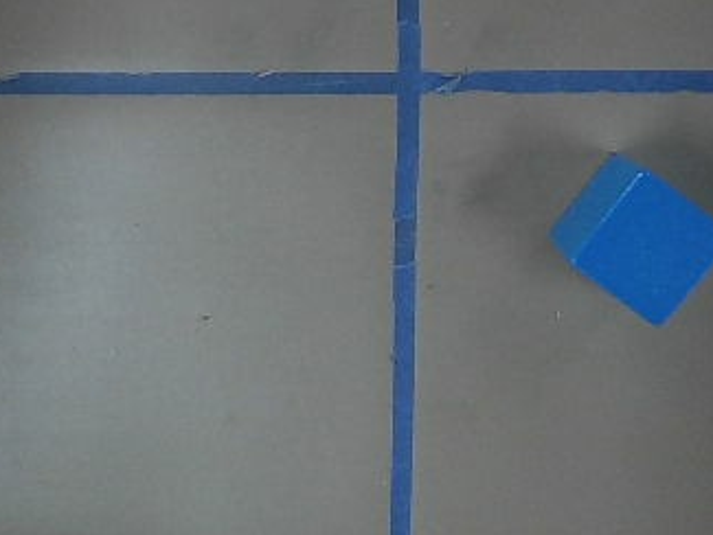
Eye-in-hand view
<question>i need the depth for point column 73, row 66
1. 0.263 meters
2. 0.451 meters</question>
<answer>2.</answer>
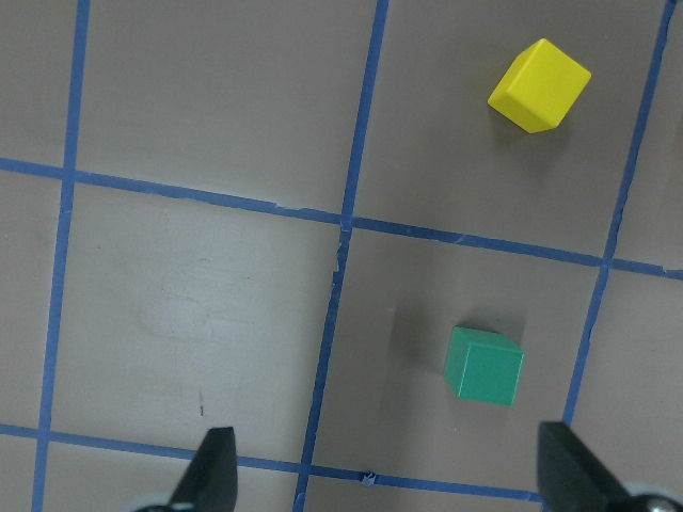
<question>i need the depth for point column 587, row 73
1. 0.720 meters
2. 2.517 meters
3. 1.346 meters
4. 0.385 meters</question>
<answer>4.</answer>
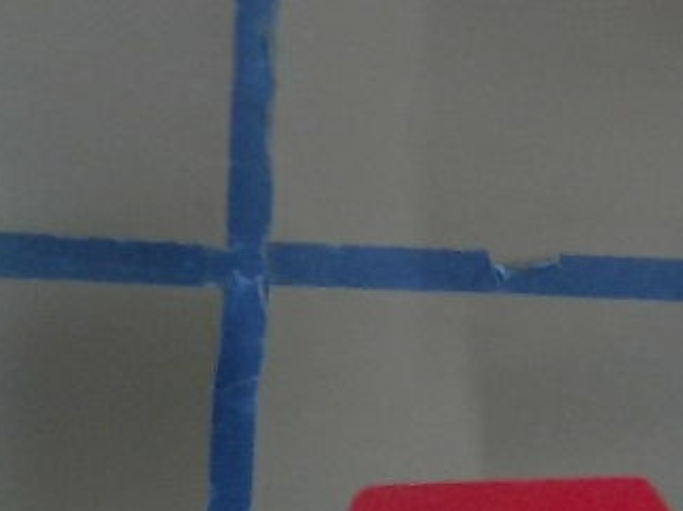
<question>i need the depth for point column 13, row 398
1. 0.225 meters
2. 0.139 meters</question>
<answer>1.</answer>
